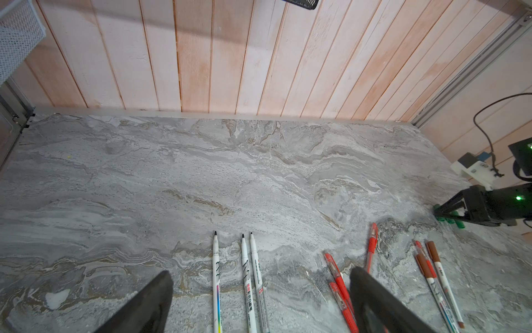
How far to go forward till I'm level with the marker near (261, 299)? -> Looks like 9.4 centimeters.
